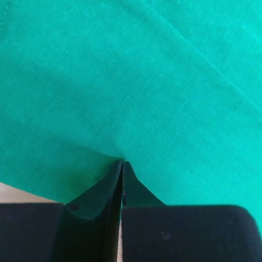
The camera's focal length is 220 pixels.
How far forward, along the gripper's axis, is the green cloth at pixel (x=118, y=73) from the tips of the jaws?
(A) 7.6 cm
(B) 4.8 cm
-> (B) 4.8 cm
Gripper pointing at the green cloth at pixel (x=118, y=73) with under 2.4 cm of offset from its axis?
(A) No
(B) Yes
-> (A) No
